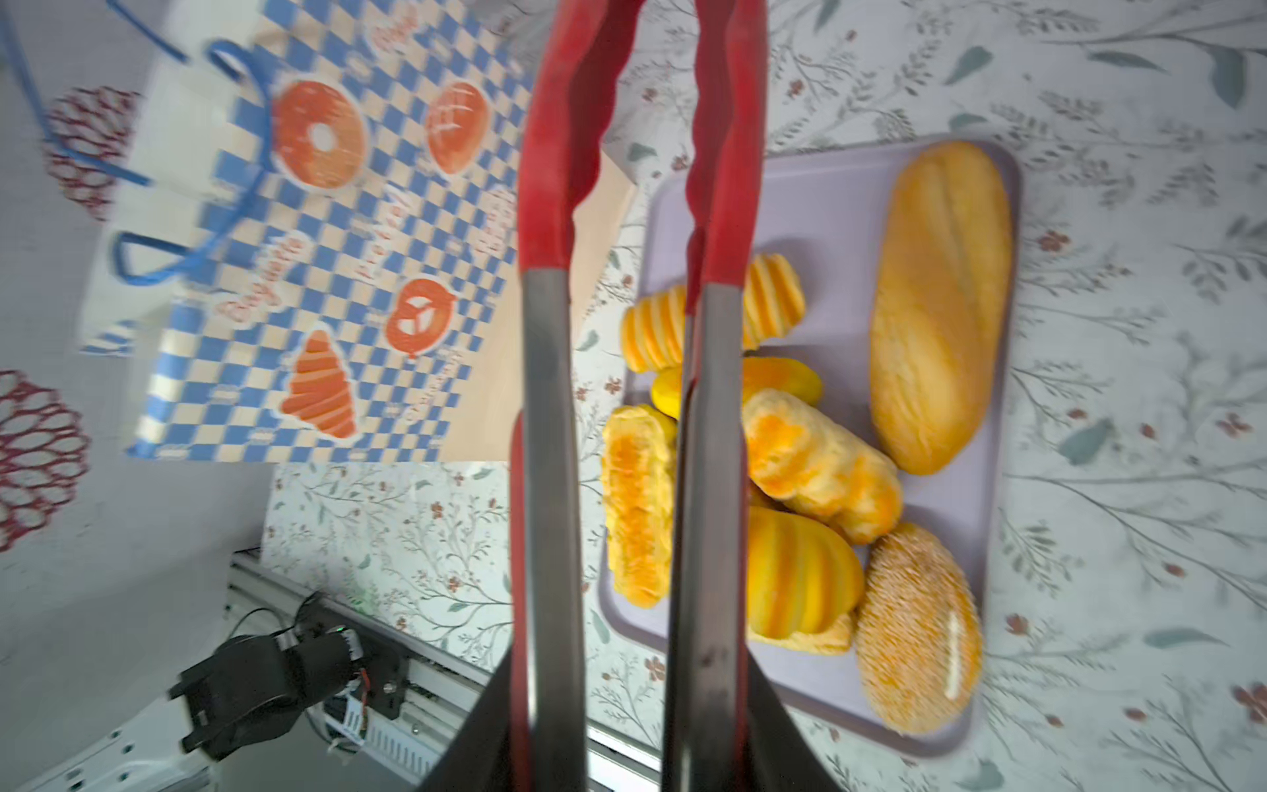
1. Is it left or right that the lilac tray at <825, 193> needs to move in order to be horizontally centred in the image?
left
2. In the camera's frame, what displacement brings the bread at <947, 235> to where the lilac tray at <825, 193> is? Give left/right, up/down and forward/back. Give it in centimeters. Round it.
left by 4, up by 6 and forward by 8
